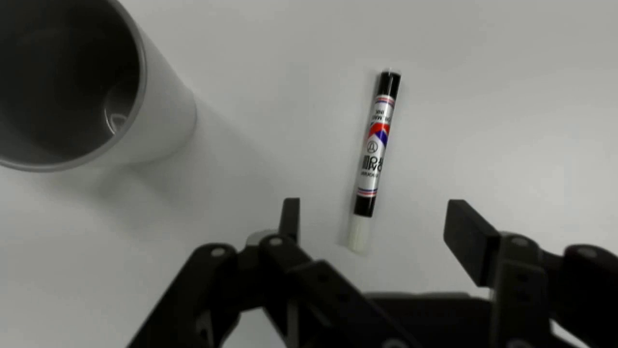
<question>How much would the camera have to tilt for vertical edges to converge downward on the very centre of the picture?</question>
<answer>roughly 6 degrees</answer>
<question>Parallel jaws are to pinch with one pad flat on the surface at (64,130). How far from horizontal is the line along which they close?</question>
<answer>roughly 3 degrees</answer>
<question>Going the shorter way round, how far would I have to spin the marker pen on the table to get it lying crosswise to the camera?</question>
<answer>roughly 80 degrees</answer>
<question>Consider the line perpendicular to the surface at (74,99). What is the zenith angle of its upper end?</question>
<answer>roughly 87 degrees</answer>
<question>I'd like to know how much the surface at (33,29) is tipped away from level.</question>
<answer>roughly 88 degrees</answer>
